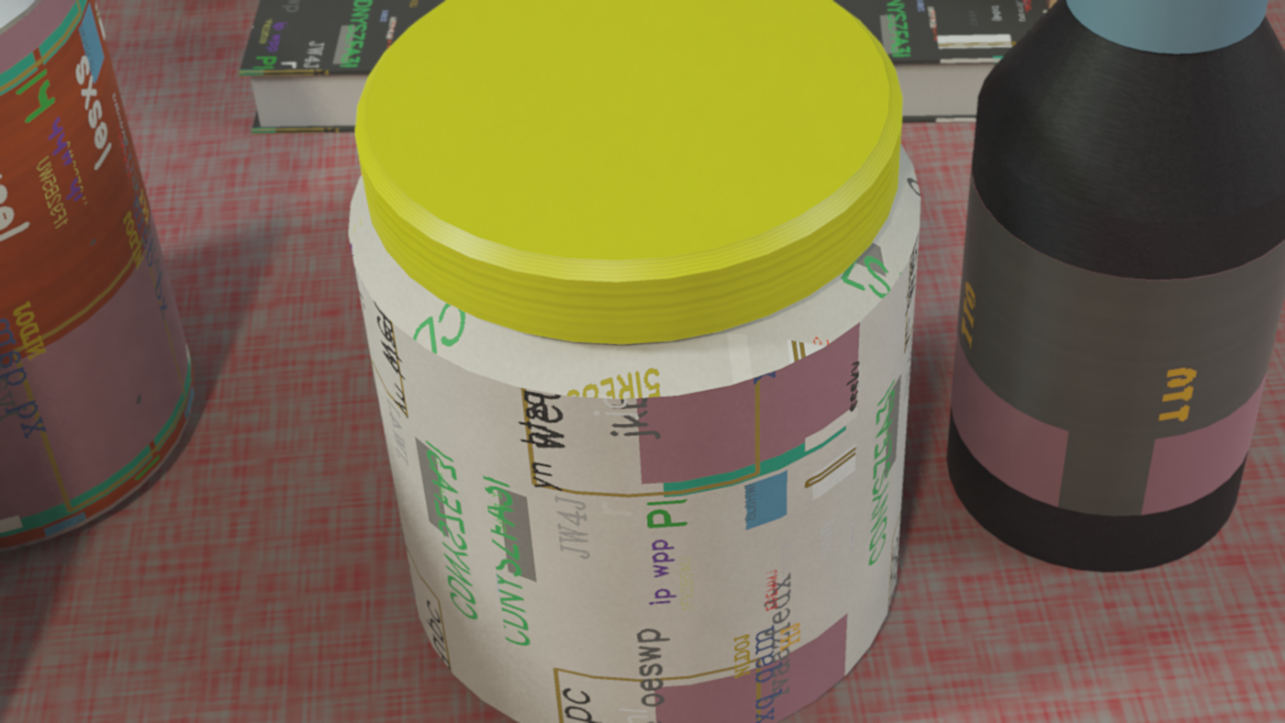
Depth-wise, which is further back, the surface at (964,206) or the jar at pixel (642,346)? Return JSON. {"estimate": "surface at (964,206)"}
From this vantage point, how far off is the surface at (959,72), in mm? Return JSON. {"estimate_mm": 452}
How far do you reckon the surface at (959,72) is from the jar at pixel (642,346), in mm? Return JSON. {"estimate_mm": 198}
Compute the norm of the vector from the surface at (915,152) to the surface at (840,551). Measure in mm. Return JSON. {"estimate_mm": 158}
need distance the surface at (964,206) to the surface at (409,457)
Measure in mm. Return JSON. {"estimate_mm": 170}
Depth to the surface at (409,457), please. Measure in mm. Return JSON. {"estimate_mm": 311}
